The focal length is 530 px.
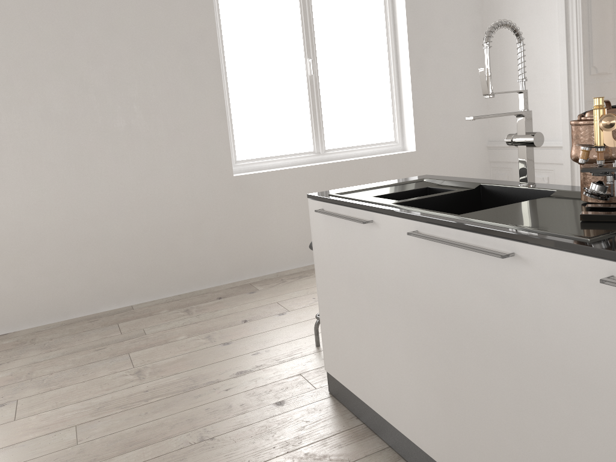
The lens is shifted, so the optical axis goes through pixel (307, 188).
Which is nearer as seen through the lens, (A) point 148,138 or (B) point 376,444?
(B) point 376,444

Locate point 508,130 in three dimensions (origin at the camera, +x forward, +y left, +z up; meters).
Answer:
(5.01, -1.88, 0.54)

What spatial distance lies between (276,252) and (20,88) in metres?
2.18

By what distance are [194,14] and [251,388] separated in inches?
107

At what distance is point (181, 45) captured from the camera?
3.89 m

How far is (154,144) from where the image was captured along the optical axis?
385cm

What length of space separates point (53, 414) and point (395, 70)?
3.81 meters

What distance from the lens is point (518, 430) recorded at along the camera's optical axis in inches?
51.8

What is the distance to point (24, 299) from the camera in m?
3.56

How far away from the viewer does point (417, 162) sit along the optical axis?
4.88 meters

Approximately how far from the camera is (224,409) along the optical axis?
2.28 m

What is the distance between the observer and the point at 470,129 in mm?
5120

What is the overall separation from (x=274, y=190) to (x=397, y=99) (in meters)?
1.53

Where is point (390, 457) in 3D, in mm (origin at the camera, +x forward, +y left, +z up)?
(1860, -287, -941)

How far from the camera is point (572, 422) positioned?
3.81 ft

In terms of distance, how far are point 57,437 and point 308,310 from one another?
1.59 m

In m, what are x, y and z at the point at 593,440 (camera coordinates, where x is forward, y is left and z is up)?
(1.12, -0.60, -0.53)

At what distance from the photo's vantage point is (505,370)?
133 cm

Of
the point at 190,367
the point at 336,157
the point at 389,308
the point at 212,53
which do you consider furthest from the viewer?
the point at 336,157

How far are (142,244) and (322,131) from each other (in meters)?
1.79

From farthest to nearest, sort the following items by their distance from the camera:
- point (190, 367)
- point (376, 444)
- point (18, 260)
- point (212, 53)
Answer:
1. point (212, 53)
2. point (18, 260)
3. point (190, 367)
4. point (376, 444)

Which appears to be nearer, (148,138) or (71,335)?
(71,335)

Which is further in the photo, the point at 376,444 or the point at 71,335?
the point at 71,335
